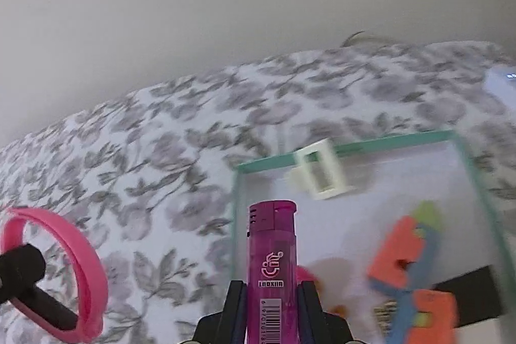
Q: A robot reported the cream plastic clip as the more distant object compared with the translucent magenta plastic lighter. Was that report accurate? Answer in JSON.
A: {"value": "yes"}
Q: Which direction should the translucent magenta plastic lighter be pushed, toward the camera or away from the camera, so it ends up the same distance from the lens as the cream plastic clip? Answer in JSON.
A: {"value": "away from the camera"}
